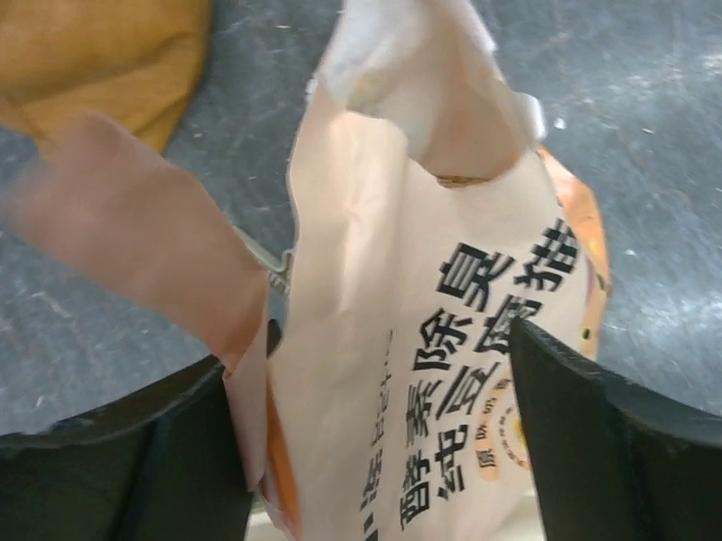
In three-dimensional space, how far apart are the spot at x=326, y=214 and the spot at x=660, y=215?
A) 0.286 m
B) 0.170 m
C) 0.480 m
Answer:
A
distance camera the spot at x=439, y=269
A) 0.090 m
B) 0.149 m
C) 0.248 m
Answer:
B
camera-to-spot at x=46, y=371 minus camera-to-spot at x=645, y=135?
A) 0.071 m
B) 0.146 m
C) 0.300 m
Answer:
B
